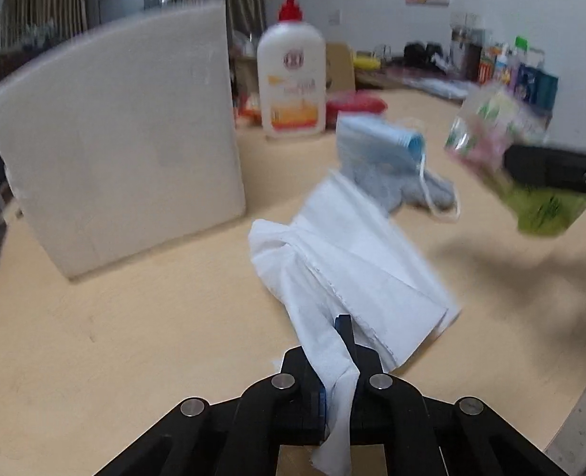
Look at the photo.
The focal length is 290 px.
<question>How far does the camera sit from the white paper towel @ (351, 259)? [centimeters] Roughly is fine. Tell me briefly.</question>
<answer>Around 14 centimeters.</answer>
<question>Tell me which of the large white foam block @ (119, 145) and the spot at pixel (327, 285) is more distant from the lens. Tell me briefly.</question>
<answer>The large white foam block @ (119, 145) is more distant.</answer>
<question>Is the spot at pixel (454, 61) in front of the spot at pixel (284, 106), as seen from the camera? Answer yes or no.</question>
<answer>No</answer>
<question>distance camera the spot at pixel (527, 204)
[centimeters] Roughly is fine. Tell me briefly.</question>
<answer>Its depth is about 10 centimeters.</answer>
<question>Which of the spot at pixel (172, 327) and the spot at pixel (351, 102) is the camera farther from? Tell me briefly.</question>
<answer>I think the spot at pixel (351, 102).</answer>
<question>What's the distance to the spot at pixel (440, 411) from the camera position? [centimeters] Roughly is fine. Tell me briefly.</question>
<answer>It's roughly 7 centimeters from the lens.</answer>
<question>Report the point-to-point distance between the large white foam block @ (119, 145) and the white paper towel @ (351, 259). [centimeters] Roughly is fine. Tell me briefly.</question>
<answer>Roughly 15 centimeters.</answer>
